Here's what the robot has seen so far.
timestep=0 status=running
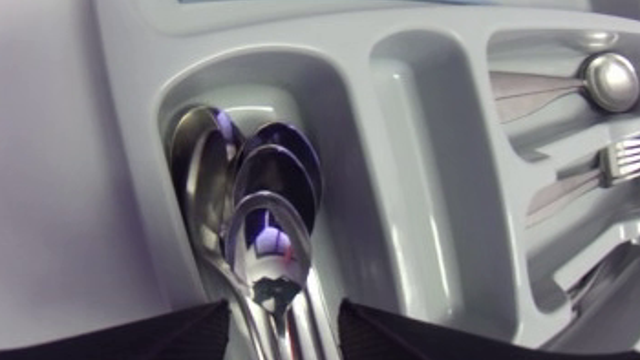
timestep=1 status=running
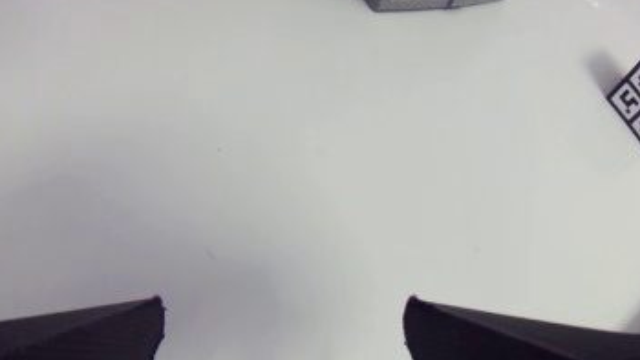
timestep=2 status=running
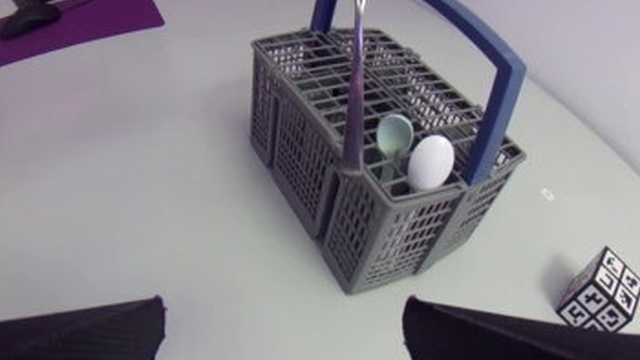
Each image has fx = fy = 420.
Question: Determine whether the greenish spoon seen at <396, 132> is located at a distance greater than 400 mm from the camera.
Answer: No.

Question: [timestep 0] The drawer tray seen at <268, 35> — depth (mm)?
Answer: 116

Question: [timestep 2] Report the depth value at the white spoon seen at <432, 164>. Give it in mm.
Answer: 249

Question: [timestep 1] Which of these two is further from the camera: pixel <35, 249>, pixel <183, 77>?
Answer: pixel <183, 77>

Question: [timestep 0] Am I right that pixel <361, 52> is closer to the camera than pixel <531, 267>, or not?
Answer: Yes.

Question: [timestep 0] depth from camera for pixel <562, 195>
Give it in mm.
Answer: 218

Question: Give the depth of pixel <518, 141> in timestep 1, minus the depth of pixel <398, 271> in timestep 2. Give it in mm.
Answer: -83

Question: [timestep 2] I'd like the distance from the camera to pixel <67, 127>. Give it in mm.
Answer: 421

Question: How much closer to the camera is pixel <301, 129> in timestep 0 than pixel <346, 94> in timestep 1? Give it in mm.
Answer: 92

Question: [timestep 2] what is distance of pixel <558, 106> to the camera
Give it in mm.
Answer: 647

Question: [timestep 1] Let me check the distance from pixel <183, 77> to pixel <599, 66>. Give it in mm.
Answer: 348

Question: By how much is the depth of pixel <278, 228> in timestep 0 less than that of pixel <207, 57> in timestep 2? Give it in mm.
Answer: 429

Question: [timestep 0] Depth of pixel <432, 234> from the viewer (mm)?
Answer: 168

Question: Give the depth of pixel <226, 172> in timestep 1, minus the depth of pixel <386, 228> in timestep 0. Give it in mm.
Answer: 83

